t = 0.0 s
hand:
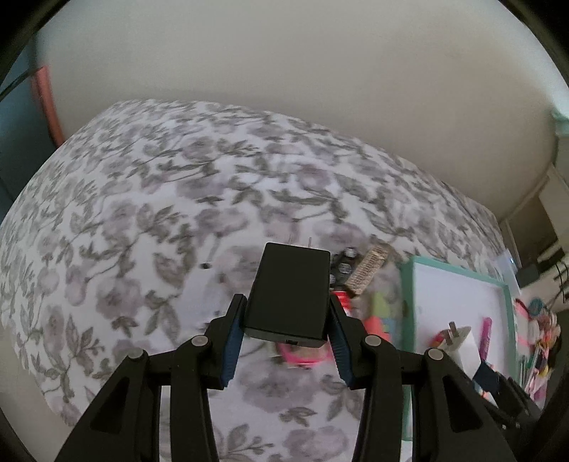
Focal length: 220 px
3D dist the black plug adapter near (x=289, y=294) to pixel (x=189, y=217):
213 millimeters
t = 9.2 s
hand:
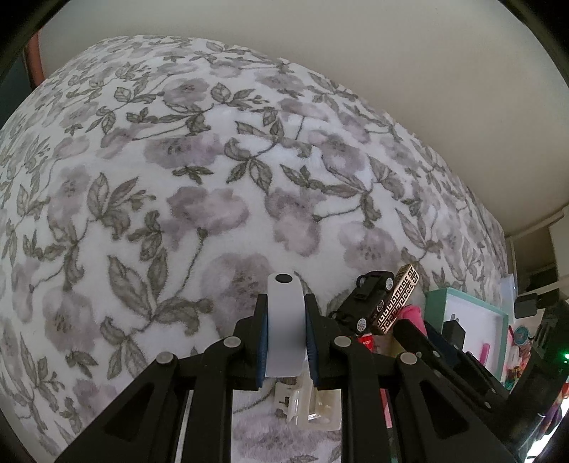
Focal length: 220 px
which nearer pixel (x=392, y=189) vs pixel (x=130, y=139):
pixel (x=130, y=139)
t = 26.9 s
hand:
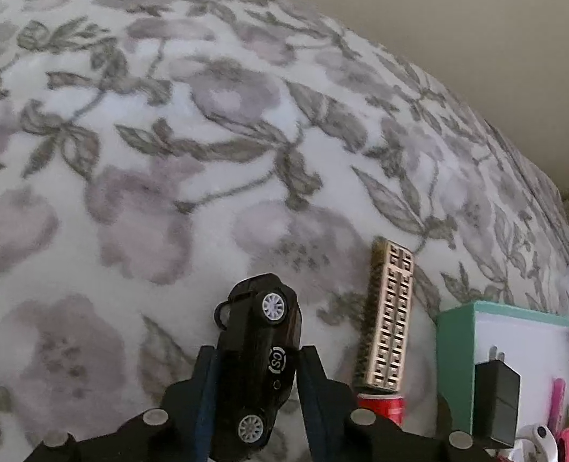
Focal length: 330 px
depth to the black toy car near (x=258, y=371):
98 millimeters
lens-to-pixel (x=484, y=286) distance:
221 millimeters
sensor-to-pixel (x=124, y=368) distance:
112 millimeters
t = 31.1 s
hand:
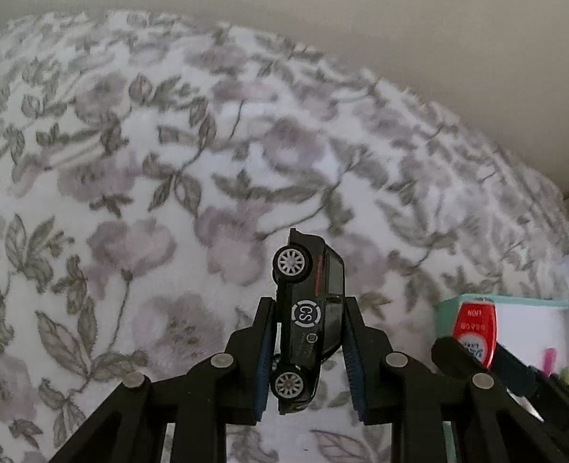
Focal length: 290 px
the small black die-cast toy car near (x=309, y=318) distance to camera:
105 millimeters
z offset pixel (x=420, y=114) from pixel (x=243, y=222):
116 millimeters
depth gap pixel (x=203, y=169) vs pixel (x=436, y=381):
153 millimeters
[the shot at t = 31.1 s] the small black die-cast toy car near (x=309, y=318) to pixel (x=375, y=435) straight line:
144 millimeters
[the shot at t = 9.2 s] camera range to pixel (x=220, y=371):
64 millimeters
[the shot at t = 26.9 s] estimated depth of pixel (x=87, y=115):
149 millimeters
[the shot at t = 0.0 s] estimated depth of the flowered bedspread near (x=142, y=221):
250 millimeters
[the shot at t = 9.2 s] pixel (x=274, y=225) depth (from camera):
184 millimeters
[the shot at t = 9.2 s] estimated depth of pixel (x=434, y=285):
220 millimeters
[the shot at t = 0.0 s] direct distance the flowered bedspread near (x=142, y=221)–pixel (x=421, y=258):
375 millimeters
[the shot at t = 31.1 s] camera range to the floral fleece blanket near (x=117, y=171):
199 millimeters
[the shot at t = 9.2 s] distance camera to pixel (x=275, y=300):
105 millimeters
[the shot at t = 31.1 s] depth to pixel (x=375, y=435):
168 millimeters
